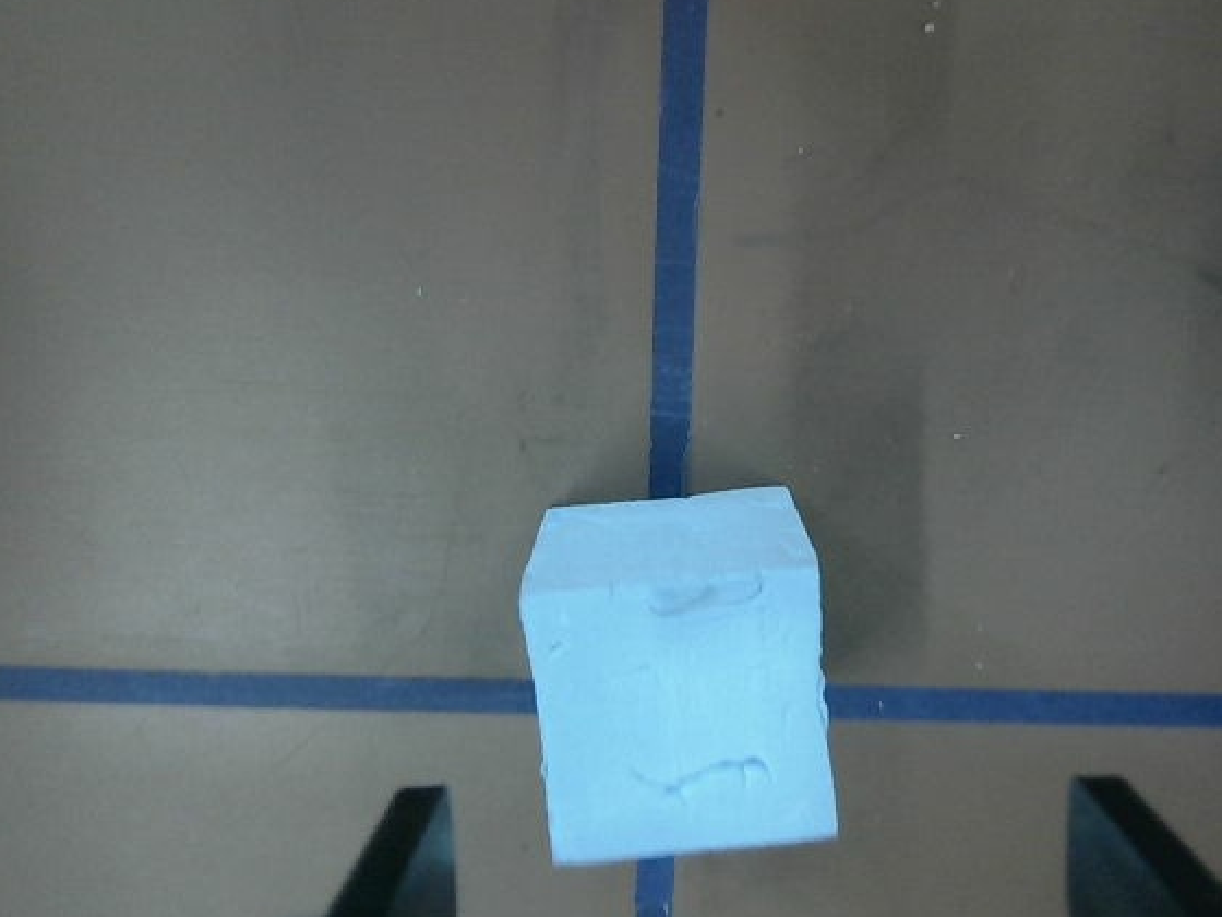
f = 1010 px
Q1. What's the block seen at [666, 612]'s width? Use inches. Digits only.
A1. 2.2

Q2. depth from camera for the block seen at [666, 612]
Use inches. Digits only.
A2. 7.8

